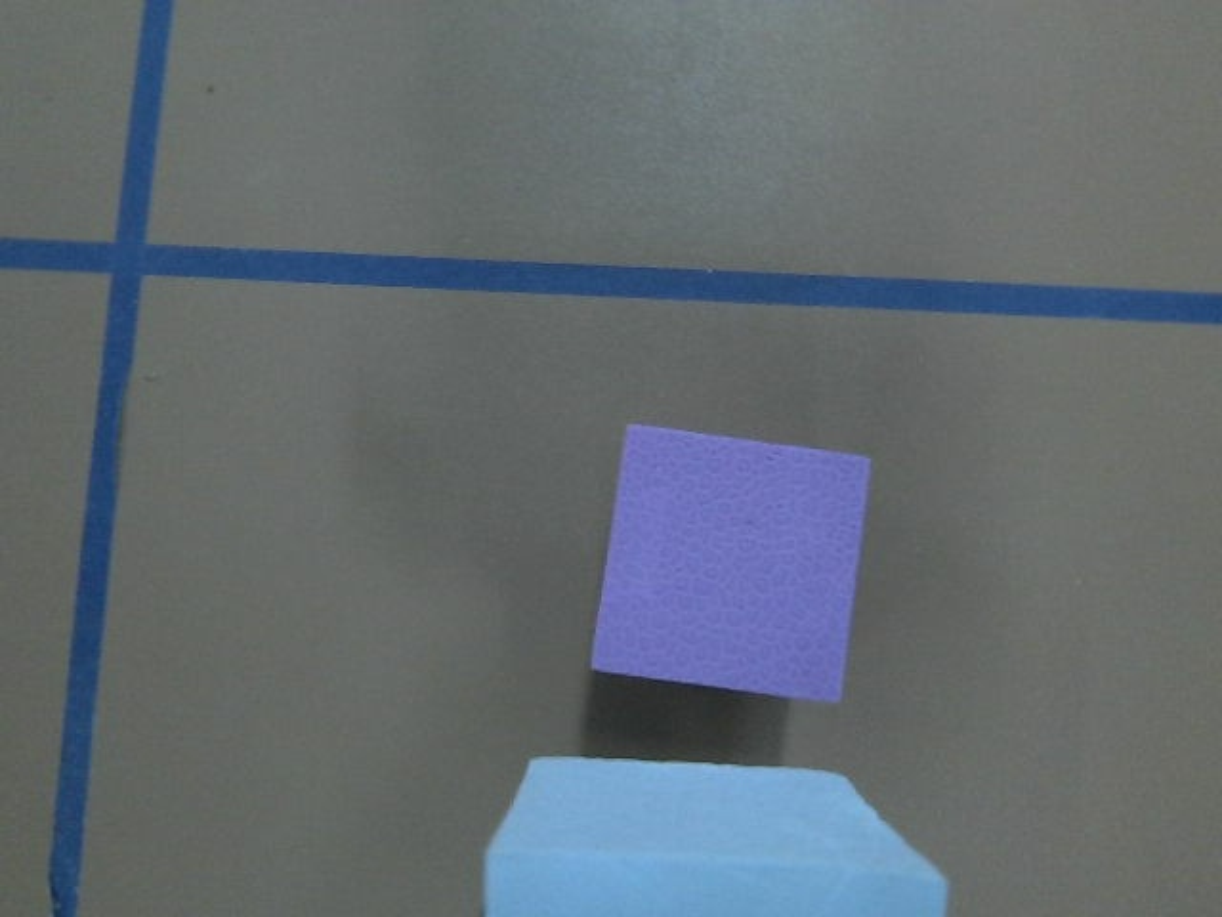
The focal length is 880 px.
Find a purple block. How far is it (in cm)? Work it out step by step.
Pixel: (736, 533)
Opposite edges: (609, 546), (855, 580)
Size in pixels = √((855 - 609)² + (580 - 546)²) = 248 px
Actual size ≈ 6.0 cm
Distance = focal length × actual size / size in pixels = 880 × 6.0 / 248 = 21.3 cm
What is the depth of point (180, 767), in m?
0.272
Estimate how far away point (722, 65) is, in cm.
28.6
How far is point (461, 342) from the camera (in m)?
0.280
